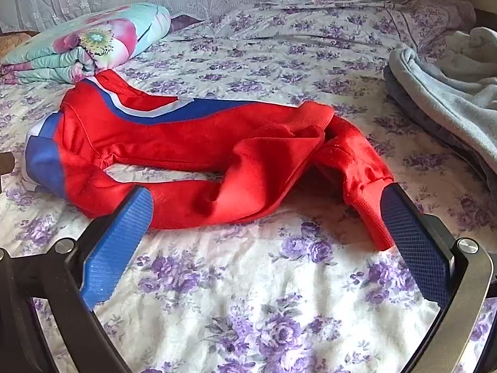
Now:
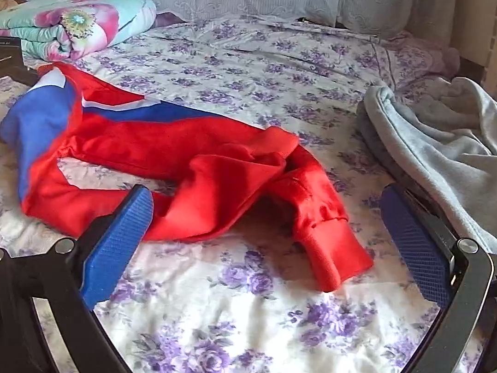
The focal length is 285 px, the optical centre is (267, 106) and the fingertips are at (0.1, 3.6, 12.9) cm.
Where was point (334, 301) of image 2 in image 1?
[392, 258]
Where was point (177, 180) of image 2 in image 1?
[223, 168]
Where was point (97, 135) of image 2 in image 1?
[137, 140]
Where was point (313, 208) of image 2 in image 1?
[359, 170]
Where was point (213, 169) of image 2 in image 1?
[256, 151]
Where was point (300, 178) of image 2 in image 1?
[341, 144]
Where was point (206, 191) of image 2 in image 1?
[252, 172]
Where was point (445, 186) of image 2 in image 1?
[480, 133]
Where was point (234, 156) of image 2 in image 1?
[275, 135]
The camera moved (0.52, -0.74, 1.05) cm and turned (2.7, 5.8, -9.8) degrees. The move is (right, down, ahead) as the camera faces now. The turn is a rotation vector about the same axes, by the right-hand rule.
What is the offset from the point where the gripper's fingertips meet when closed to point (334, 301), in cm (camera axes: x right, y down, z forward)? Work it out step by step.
Match in image 1: (392, 258)
Lens distortion: too large to triangulate
Estimated depth: about 17.1 cm
Right of the camera: about 5.0 cm
Down from the camera: about 14.5 cm
Offset = (right, down, depth) - fingertips = (5.0, 14.5, 17.1) - (0.1, 3.6, 12.9) = (4.9, 10.9, 4.2) cm
Between the fingers? no
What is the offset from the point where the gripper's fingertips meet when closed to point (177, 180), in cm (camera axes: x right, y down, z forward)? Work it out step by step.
Match in image 1: (223, 168)
Lens distortion: small
With the camera's turn undone = (223, 168) rotated by (-2.7, -5.8, 9.8) degrees = (181, 173)
Disparity in y = 173 - 180 = -7 px, too small to triangulate
Estimated depth: about 26.9 cm
Right of the camera: about -9.0 cm
Down from the camera: about 7.5 cm
Offset = (right, down, depth) - fingertips = (-9.0, 7.5, 26.9) - (0.1, 3.6, 12.9) = (-9.1, 3.9, 14.0) cm
Between the fingers? no
